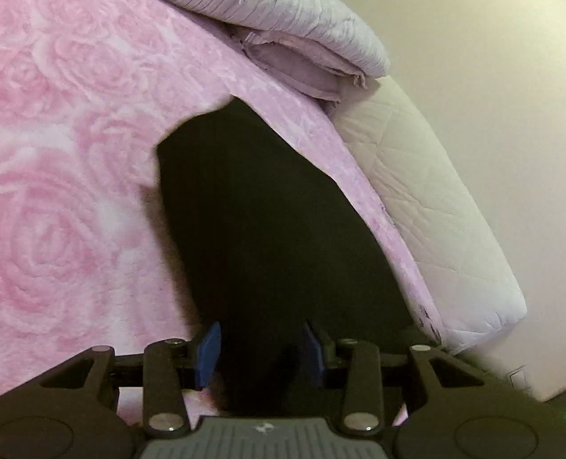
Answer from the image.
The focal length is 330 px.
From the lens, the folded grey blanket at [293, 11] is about 25 in away.
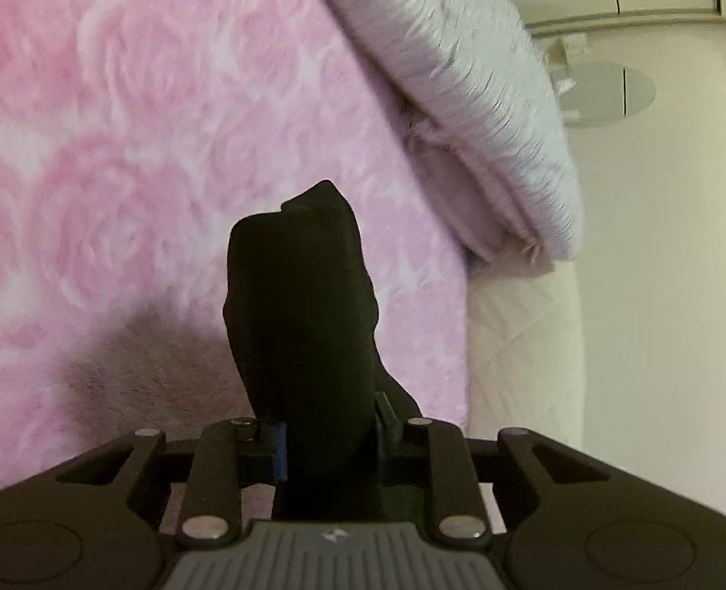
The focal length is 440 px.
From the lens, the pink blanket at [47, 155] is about 7 in away.
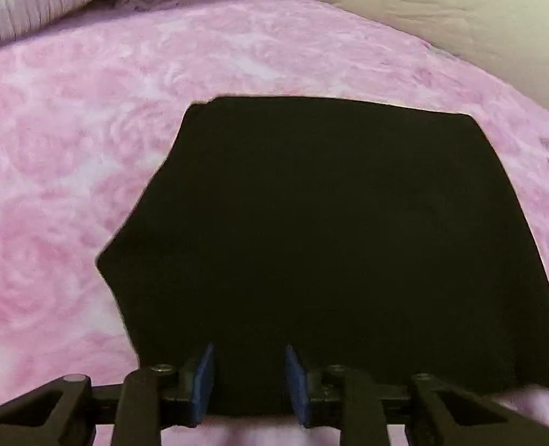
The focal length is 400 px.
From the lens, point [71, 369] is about 7 in away.
